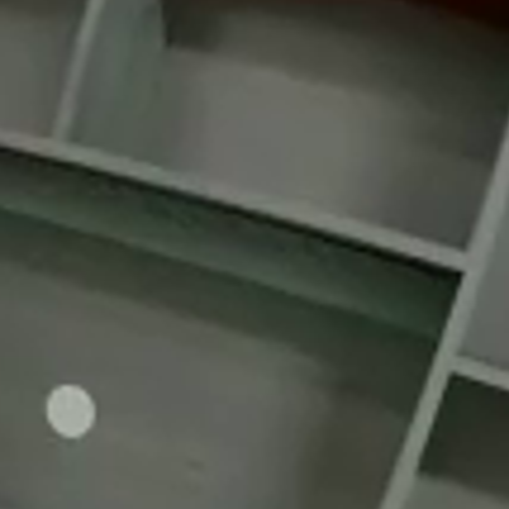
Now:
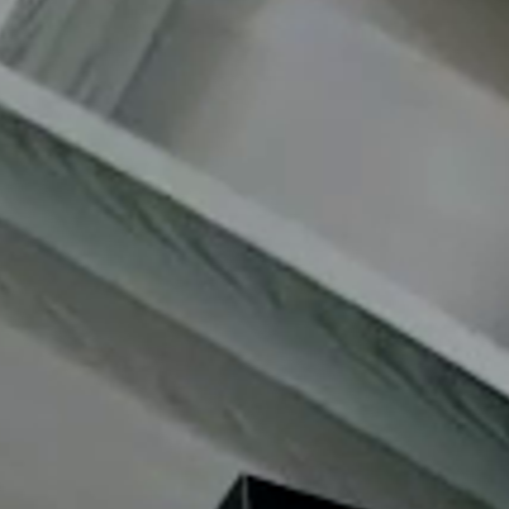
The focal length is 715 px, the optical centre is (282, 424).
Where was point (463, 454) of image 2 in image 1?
[374, 294]
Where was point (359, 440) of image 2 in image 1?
[317, 309]
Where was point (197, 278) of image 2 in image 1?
[201, 235]
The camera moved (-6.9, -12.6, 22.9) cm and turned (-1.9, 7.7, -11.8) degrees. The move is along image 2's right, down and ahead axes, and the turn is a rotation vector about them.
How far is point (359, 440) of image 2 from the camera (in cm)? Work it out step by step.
Match in image 1: (317, 309)
Lens distortion: small
With the camera's turn undone = (317, 309) rotated by (1.9, -7.7, 11.8) degrees = (247, 284)
Shift in y = 284 - 440 = -156 px
Pixels from centre = 284 - 424 = -140 px
Depth = (focal length * move down - pixels from centre * move ahead) / shift = (715 * (-12.6) - (-140) * 22.9) / (-156) = (-9009 - (-3206)) / (-156) = -5803 / (-156) = 37.2 cm
